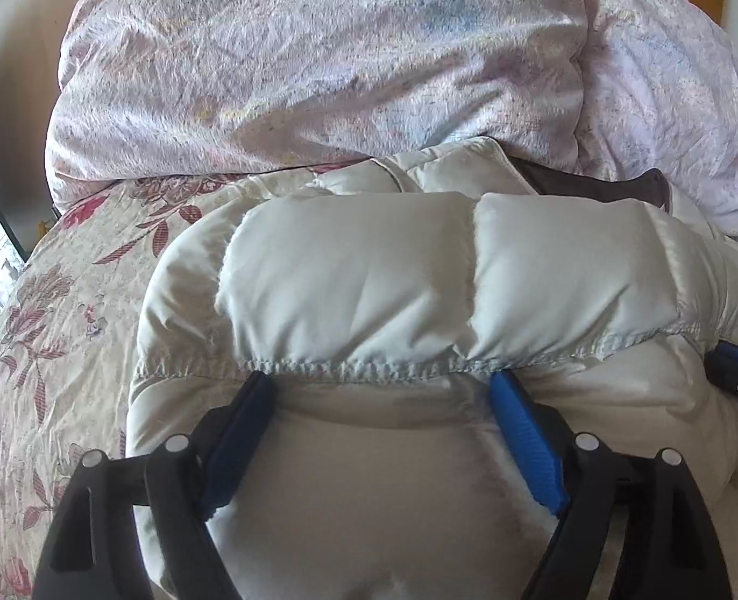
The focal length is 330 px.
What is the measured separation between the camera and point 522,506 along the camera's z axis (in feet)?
0.275

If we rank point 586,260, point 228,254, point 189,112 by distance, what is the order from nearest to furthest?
point 586,260, point 228,254, point 189,112

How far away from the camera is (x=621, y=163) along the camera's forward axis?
0.247m

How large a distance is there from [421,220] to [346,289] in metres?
0.037

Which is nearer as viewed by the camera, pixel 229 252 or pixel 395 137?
pixel 229 252

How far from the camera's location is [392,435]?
0.107 metres

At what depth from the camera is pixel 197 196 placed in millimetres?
246

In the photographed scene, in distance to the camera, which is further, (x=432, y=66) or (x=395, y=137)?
(x=395, y=137)

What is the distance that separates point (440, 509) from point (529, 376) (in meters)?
0.056

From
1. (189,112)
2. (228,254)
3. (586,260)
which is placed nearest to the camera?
(586,260)

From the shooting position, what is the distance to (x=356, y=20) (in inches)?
7.71

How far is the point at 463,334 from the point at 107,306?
0.739 ft

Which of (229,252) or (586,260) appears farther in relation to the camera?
(229,252)

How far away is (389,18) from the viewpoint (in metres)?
0.193

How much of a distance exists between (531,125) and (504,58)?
59mm

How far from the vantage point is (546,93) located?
212 millimetres

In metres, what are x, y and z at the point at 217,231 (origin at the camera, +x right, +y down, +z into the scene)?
(-0.065, -0.029, 0.129)

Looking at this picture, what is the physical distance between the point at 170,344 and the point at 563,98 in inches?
13.20

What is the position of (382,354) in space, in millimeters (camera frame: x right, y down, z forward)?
(4, 18, 106)

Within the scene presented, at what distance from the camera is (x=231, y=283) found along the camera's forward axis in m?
0.116

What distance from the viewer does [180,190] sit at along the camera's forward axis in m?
0.255

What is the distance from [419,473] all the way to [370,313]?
5.5cm

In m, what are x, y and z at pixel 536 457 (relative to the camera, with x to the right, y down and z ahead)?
(0.045, 0.043, 0.074)
